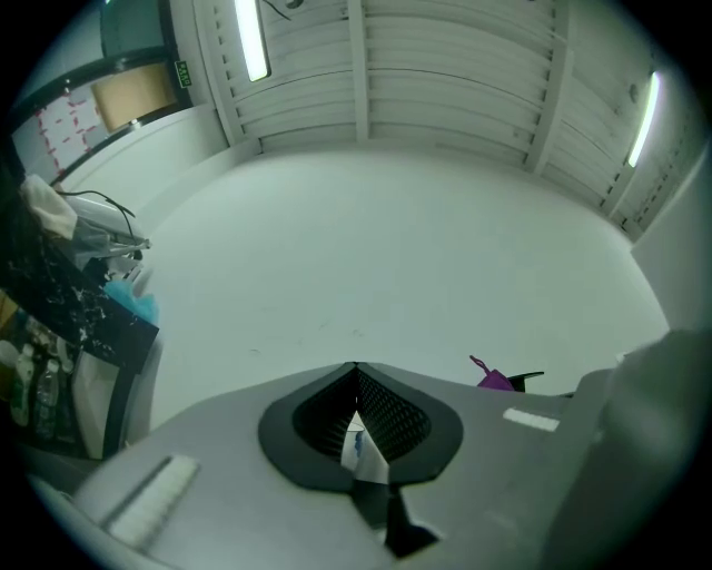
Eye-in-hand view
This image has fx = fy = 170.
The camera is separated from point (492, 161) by 121.7cm.
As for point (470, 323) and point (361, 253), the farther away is point (361, 253).
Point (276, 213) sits 63.3cm from the camera.
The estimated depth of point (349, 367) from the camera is 10.3cm.
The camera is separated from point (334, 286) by 39.8cm.
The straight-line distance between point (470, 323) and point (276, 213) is 76.1cm.
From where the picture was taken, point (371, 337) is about 32.1cm away.
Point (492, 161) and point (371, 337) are 211.8cm apart.
